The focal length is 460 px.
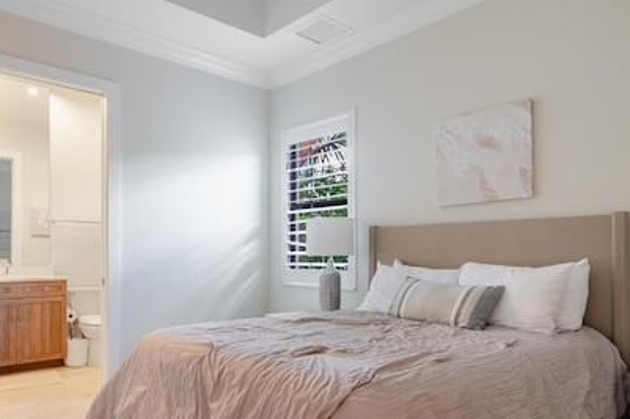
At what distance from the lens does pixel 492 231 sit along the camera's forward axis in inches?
125

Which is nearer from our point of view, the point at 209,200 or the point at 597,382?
the point at 597,382

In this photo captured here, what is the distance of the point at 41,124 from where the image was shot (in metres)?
5.38

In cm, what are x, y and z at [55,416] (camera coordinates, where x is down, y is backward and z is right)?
(145, -291, -182)

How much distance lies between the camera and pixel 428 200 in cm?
357

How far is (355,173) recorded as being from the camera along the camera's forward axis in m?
4.01

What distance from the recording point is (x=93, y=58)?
11.4 feet

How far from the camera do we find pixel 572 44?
9.88ft

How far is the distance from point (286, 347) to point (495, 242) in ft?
6.02

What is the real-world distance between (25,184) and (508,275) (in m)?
5.14

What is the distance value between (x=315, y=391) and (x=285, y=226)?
10.3ft

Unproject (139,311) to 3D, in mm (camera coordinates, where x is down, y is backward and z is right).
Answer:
(833, -3559, -1443)

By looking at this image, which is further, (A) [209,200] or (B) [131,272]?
(A) [209,200]

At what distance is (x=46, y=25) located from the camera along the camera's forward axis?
323cm

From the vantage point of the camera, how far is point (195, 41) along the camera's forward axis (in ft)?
12.8

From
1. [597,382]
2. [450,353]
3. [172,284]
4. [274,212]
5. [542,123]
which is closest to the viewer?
[450,353]

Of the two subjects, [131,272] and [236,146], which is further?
[236,146]

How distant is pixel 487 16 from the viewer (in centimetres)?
336

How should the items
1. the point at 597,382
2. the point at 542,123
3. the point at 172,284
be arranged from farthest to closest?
the point at 172,284 → the point at 542,123 → the point at 597,382

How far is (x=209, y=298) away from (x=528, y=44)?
3021 mm

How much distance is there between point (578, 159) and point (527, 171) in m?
0.27

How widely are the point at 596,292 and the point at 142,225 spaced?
3.08 meters

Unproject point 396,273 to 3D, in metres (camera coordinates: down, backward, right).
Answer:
(0.46, -3.34, 0.55)
